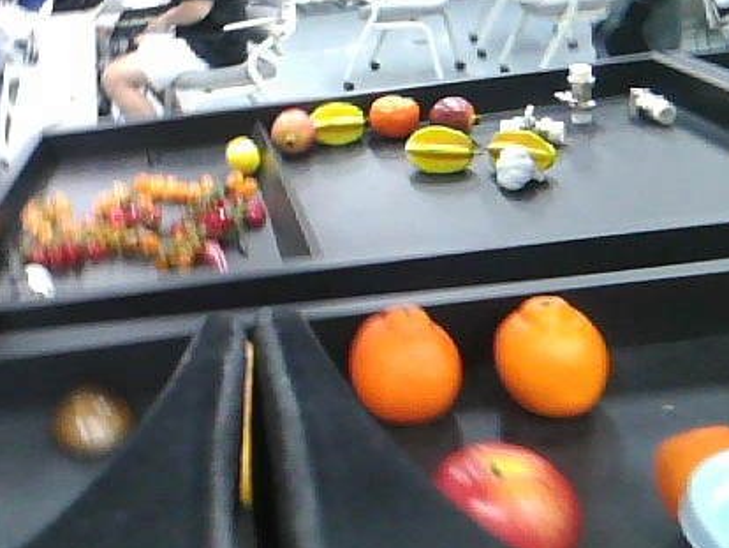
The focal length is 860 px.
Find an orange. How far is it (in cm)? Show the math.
Pixel: (552, 353)
Edges: (514, 398), (591, 320)
Size in pixels = sqrt((591 - 514)^2 + (398 - 320)^2) = 110 px
Physical size ≈ 9.5 cm
Distance from the camera = focal length * physical size / size in pixels = 860 * 9.5 / 110 = 74.3 cm
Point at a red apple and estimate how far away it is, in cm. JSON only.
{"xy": [504, 485], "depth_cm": 55.8}
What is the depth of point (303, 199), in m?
1.39
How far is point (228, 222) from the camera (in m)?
1.26
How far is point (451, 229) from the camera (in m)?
1.20
